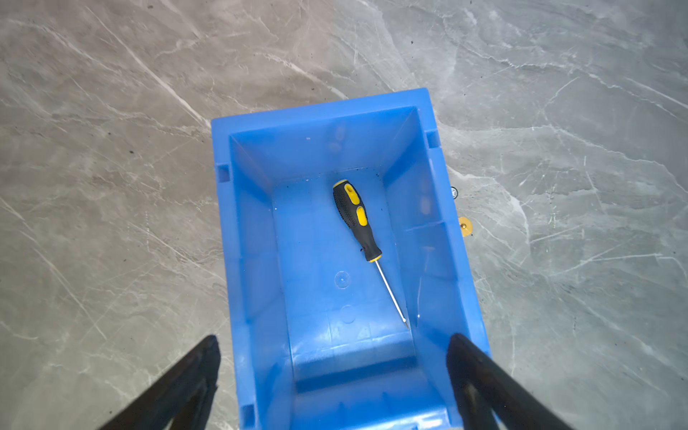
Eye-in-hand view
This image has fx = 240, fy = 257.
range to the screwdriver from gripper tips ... 0.16 m
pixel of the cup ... No cup in view
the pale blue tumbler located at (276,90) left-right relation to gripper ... Not in frame
